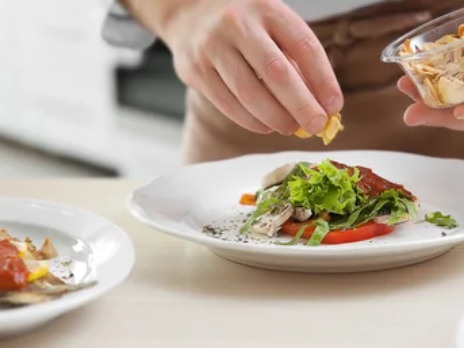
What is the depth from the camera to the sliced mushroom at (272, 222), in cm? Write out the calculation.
Opposite edges: (289, 203), (262, 235)
Actual size across the view ≈ 4.0 cm
Size in pixels = sqrt((289 - 262)^2 + (235 - 203)^2) = 42 px
Focal length ≈ 1040 px
Distance = focal length * actual size / size in pixels = 1040 * 4.0 / 42 = 99.0 cm
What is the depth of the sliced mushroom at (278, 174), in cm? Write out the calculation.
Opposite edges: (260, 185), (295, 165)
Actual size across the view ≈ 4.2 cm
Size in pixels = sqrt((295 - 260)^2 + (185 - 165)^2) = 40 px
Distance = focal length * actual size / size in pixels = 1040 * 4.2 / 40 = 109.2 cm
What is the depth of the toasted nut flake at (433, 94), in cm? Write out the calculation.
Opposite edges: (427, 78), (433, 108)
Actual size across the view ≈ 2.8 cm
Size in pixels = sqrt((433 - 427)^2 + (108 - 78)^2) = 31 px
Distance = focal length * actual size / size in pixels = 1040 * 2.8 / 31 = 93.9 cm
